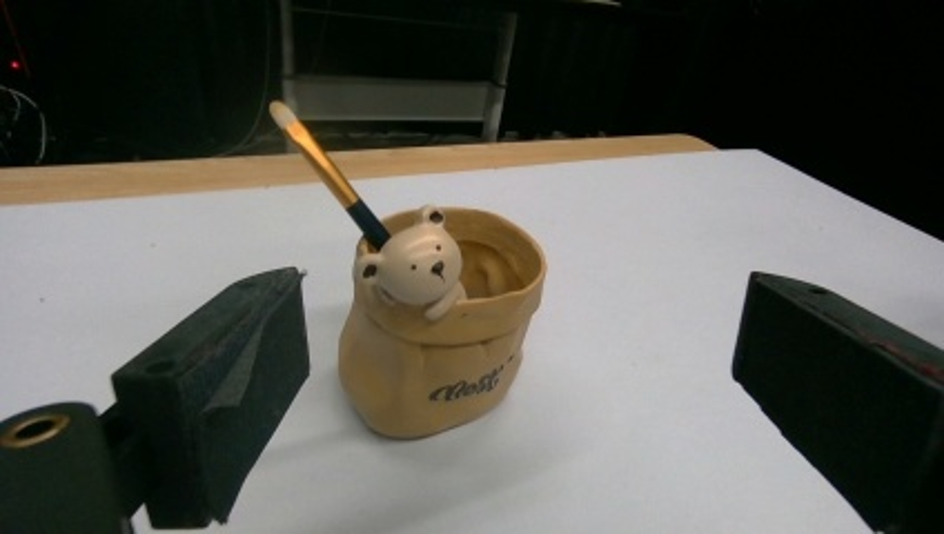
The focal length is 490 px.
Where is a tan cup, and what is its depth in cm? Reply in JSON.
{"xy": [428, 372], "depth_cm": 18.4}
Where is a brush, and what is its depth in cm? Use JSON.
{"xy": [283, 116], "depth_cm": 16.7}
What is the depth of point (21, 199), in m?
0.334
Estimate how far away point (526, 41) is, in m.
2.032
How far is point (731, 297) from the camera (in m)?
0.338
